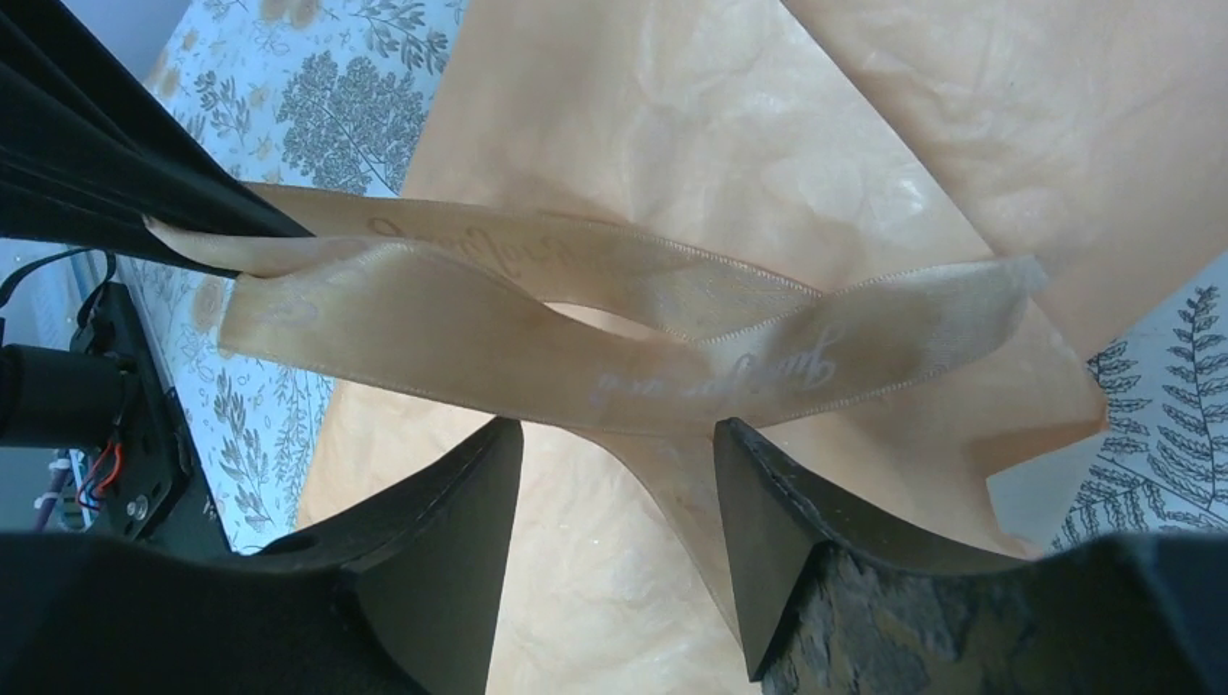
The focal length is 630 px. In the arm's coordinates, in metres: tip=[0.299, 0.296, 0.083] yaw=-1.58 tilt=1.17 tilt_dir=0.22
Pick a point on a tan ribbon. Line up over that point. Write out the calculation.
Tan ribbon: at (394, 304)
Going straight down, the gripper lands at: (623, 433)
Offset right in the image ~ -0.017 m
Offset up in the image ~ 0.019 m
Image right, in the arm's axes = (cos(yaw), sin(yaw)) = (cos(-1.58), sin(-1.58)) = (-0.009, -1.000)
Image up, in the arm's axes = (-sin(yaw), cos(yaw)) = (1.000, -0.009)
Move = offset right * image right + offset up * image up = -0.017 * (-0.009, -1.000) + 0.019 * (1.000, -0.009) = (0.019, 0.017) m
New position = tip + move = (0.299, 0.296) + (0.019, 0.017) = (0.318, 0.313) m
Distance to move = sqrt(0.019**2 + 0.017**2) = 0.025 m
Lined up before moving (within 0.02 m)? 0.025 >= 0.02, so no
